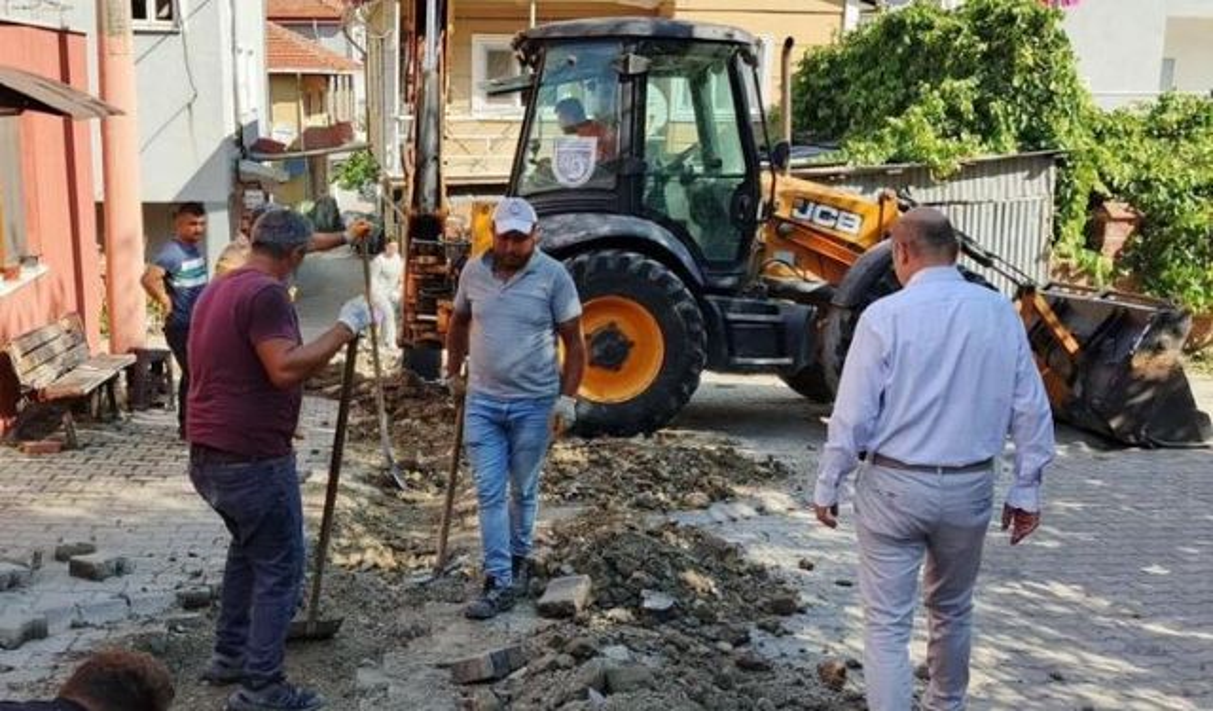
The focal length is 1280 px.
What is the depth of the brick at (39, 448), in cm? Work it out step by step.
Endpoints: (20, 449), (63, 445)
Actual size ≈ 28.9 cm
Apparent size = sqrt((63 - 20)^2 + (449 - 445)^2) = 43 px
Distance from the camera = focal length * actual size / apparent size = 1280 * 28.9 / 43 = 860.3 cm
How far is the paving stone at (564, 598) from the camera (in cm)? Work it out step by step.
Endpoints: (536, 601), (590, 601)
Actual size ≈ 23.2 cm
Apparent size = 590 - 536 = 54 px
Distance from the camera = focal length * actual size / apparent size = 1280 * 23.2 / 54 = 549.9 cm
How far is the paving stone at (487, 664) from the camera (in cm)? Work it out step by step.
Endpoints: (451, 676), (526, 654)
Actual size ≈ 29.1 cm
Apparent size = sqrt((526 - 451)^2 + (676 - 654)^2) = 78 px
Distance from the camera = focal length * actual size / apparent size = 1280 * 29.1 / 78 = 477.5 cm
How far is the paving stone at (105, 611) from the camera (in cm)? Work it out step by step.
Endpoints: (76, 615), (129, 608)
Actual size ≈ 23.2 cm
Apparent size = sqrt((129 - 76)^2 + (615 - 608)^2) = 53 px
Distance from the camera = focal length * actual size / apparent size = 1280 * 23.2 / 53 = 560.3 cm
